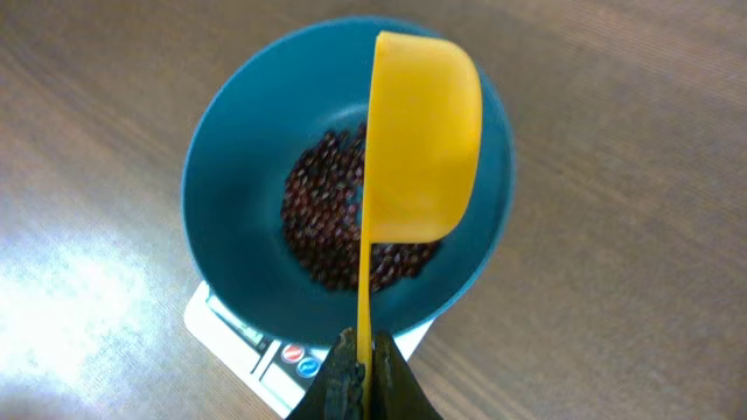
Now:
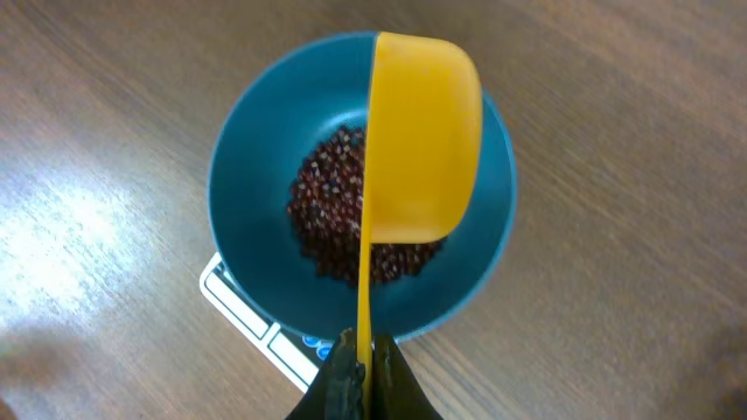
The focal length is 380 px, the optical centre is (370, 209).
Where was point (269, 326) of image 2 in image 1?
[260, 356]
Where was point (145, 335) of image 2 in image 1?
[128, 381]
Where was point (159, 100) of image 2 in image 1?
[149, 134]
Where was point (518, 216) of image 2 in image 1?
[526, 211]
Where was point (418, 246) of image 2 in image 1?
[417, 246]
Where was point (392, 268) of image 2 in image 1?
[388, 272]
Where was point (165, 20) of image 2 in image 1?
[156, 60]
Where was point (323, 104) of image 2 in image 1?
[306, 106]
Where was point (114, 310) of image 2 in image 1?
[97, 355]
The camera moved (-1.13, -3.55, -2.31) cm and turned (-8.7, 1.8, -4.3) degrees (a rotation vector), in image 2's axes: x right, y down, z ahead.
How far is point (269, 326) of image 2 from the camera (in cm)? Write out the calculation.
Match in image 1: (260, 356)
Lens distortion: small
Corrected for the turn = (260, 356) rotated by (8.7, -1.8, 4.3) degrees = (244, 285)
Parallax in y = 285 - 326 = -41 px
Pixels from centre = 285 - 209 = 76 px
Depth = (focal length × move down - pixels from centre × move ahead) / parallax = (380 × (-3.55) - 76 × (-2.31)) / (-41) = (-1349 - (-175.56)) / (-41) = -1173.44 / (-41) = 28.6 cm
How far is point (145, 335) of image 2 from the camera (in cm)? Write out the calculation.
Match in image 1: (128, 381)
Lens distortion: small
Corrected for the turn = (128, 381) rotated by (8.7, -1.8, 4.3) degrees = (114, 300)
Parallax in y = 300 - 335 = -35 px
Pixels from centre = 300 - 209 = 91 px
Depth = (focal length × move down - pixels from centre × move ahead) / parallax = (380 × (-3.55) - 91 × (-2.31)) / (-35) = (-1349 - (-210.21)) / (-35) = -1138.79 / (-35) = 32.5 cm
